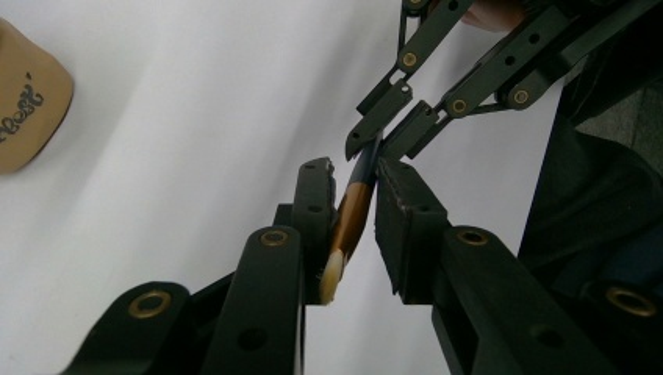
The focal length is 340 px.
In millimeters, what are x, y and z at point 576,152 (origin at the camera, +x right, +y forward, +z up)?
(225, 309, 32)

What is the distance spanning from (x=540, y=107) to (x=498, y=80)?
158mm

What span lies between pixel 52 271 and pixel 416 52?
9.18 inches

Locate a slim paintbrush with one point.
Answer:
(352, 214)

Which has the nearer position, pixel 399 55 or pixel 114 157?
pixel 399 55

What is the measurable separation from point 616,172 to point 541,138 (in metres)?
0.112

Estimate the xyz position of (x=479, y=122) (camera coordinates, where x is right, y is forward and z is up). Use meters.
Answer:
(0.107, 0.246, 0.047)

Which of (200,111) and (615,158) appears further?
(615,158)

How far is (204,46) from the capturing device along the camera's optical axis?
0.754 ft

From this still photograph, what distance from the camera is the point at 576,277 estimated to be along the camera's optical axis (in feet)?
0.942

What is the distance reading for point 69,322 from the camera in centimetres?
19.6

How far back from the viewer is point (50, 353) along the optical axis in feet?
0.633

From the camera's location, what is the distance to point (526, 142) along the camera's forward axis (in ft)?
0.815

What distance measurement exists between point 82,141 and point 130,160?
0.105 ft

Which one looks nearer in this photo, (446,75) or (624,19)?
(624,19)

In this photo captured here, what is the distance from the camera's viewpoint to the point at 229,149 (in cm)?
22.2

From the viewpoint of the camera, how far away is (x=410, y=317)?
0.723ft

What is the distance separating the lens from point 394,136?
0.472ft
